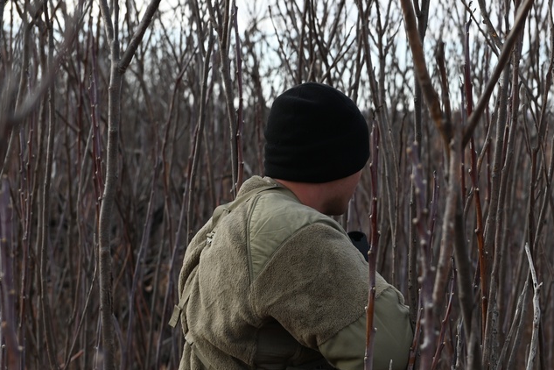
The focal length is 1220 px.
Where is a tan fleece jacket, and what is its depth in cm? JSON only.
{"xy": [261, 301], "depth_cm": 239.4}
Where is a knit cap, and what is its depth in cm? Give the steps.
Position in the image: (314, 135)
Endpoints: (265, 140), (368, 131)
Size in the image = √((368 − 265)² + (140 − 131)²) = 103 px
True size ≈ 21.9 cm
Distance from the camera = focal length × true size ÷ size in the image = 1220 × 21.9 ÷ 103 = 259.4 cm
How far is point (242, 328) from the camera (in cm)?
244.3
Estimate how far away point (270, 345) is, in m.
2.490
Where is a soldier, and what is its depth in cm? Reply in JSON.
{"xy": [279, 335], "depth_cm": 250.1}
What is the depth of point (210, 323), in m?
2.490
